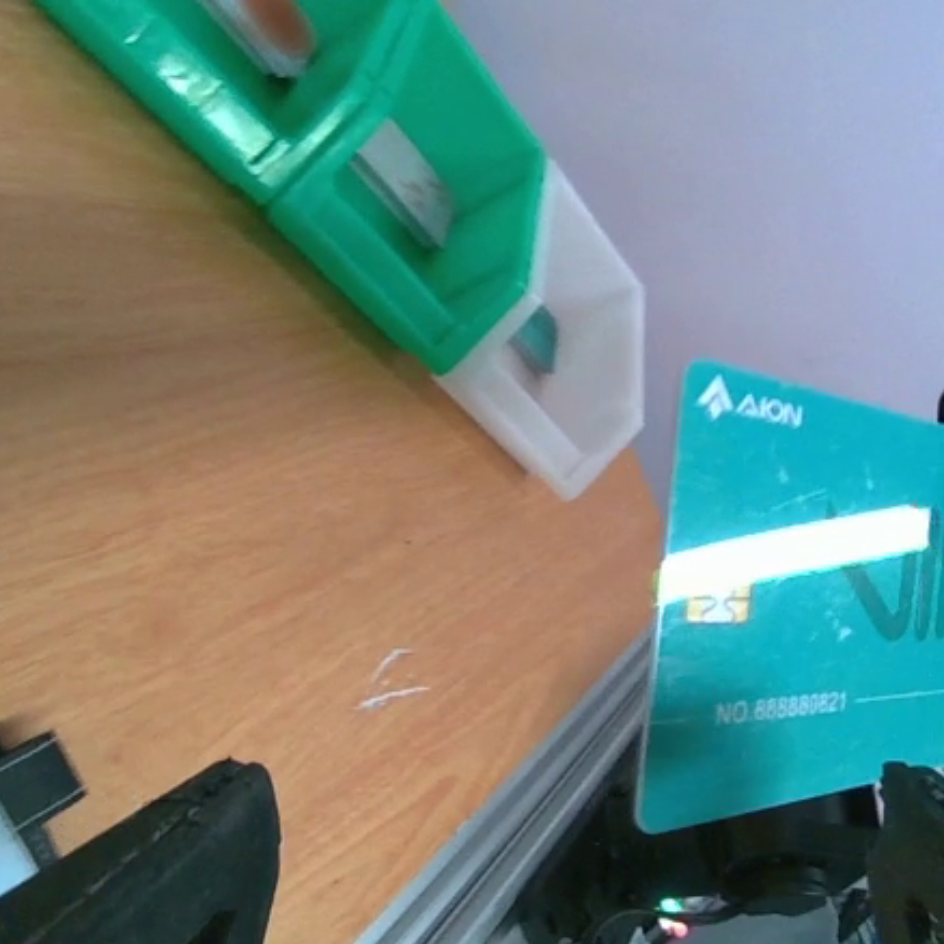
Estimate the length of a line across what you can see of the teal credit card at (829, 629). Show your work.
True size ≈ 5.3 cm
Edge pixels: (814, 796), (851, 404)
Size in pixels = √((851 - 814)² + (796 - 404)²) = 394 px
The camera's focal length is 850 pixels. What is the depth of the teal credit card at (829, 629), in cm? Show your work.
Depth = focal length × true size / size in pixels = 850 × 5.3 / 394 = 11.4 cm
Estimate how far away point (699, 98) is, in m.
0.653
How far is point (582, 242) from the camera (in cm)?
56.8
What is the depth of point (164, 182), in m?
0.364
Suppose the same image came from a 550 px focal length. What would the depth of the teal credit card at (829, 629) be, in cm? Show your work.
Depth = focal length × true size / size in pixels = 550 × 5.3 / 394 = 7.4 cm
